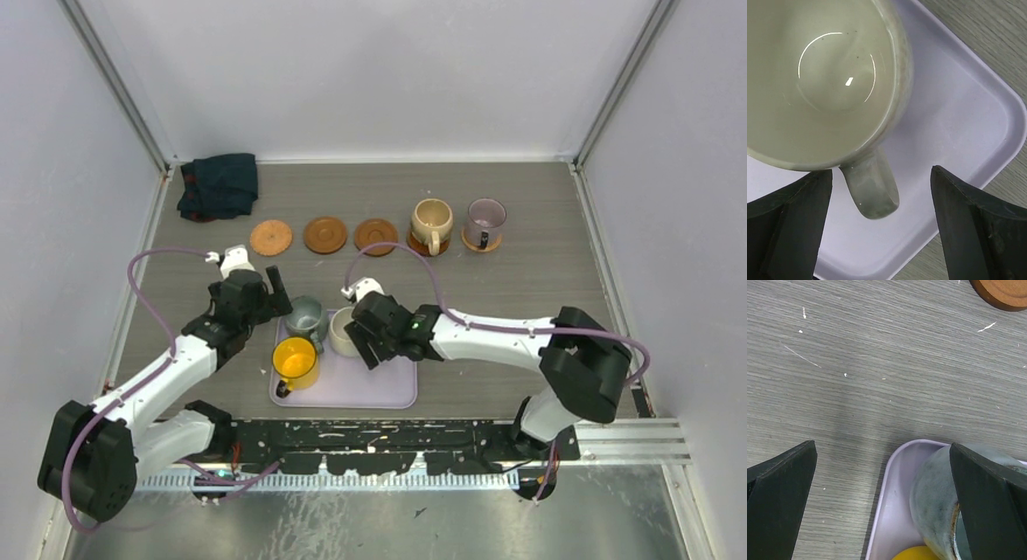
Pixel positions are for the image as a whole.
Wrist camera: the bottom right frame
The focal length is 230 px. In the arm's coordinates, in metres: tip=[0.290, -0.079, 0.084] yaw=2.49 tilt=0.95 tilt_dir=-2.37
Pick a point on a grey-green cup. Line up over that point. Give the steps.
Grey-green cup: pixel (935, 495)
Going straight down, the gripper lands at: (868, 442)
Gap right in the image ≈ 0.037 m
Gap up in the image ≈ -0.034 m
Image right, in the arm's axes = (cos(yaw), sin(yaw)) = (cos(2.49), sin(2.49)) = (-0.795, 0.606)
Image up, in the arm's axes = (-sin(yaw), cos(yaw)) = (-0.606, -0.795)
Move = gap right * image right + gap up * image up = 0.037 * (-0.795, 0.606) + (-0.034) * (-0.606, -0.795) = (-0.009, 0.049) m
New position = tip + move = (0.290, -0.079) + (-0.009, 0.049) = (0.281, -0.030) m
Distance to move = sqrt((-0.009)^2 + 0.049^2) = 0.050 m
Lined up already (within 0.02 m)? 0.050 >= 0.02, so no
